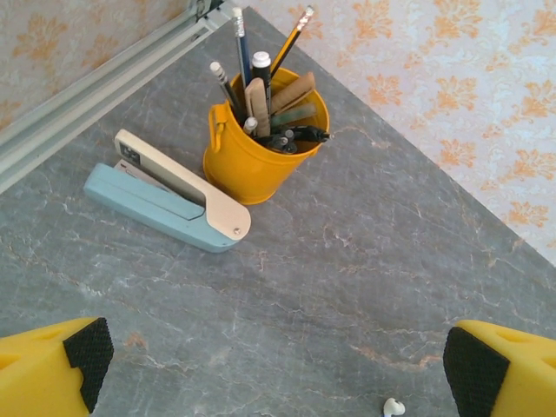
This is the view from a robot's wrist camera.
how much deeper in the frame is the spot at pixel column 514, row 294 than the spot at pixel column 69, row 360
Give it in cm. Leave out the unit.
Answer:
41.3
Tell me: the spot at pixel column 498, row 258 or the spot at pixel column 527, row 29, which is nearer the camera?
Answer:
spot at pixel column 527, row 29
What's the camera depth reading for the spot at pixel column 555, row 191, in cm? Leave out the unit.
Answer:
46.1
